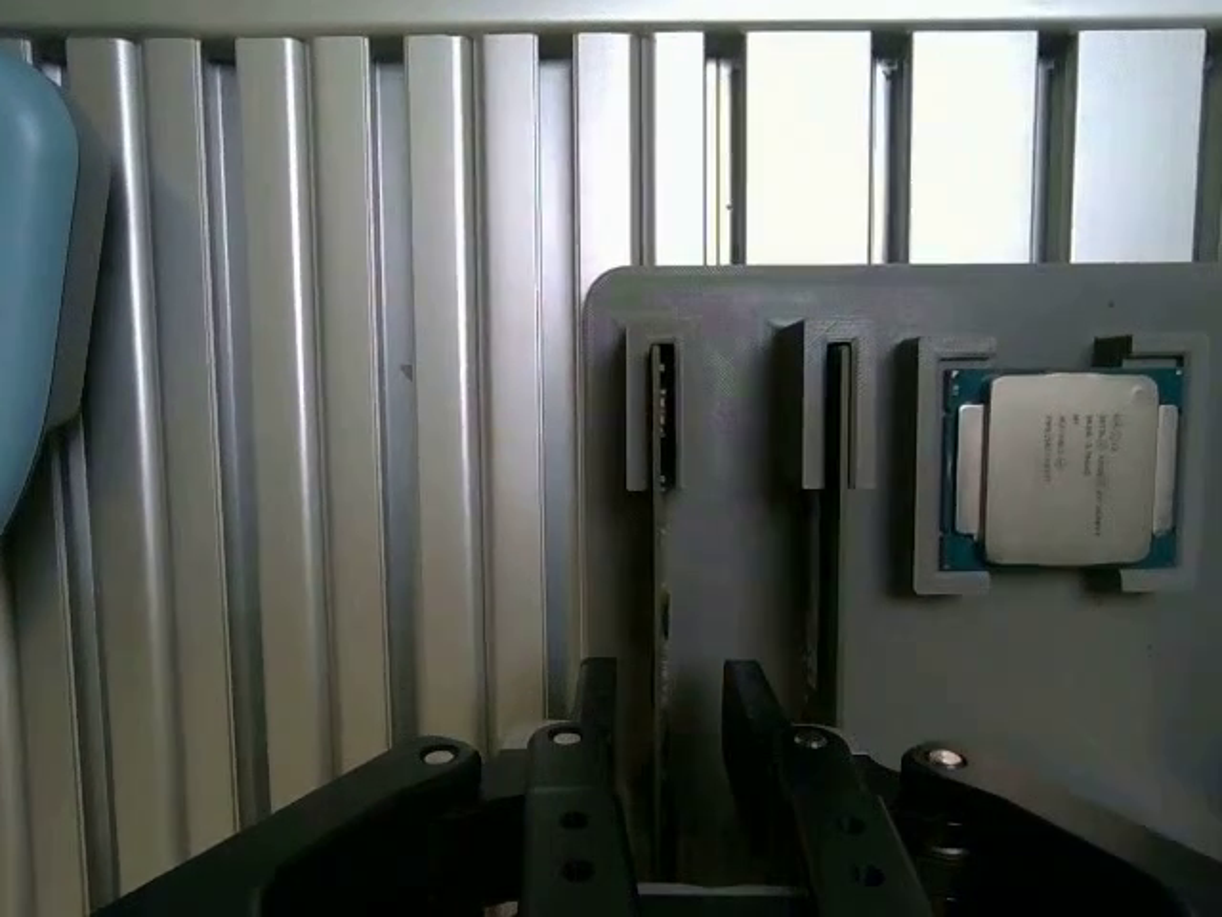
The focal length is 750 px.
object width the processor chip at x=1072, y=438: 3.7 centimeters
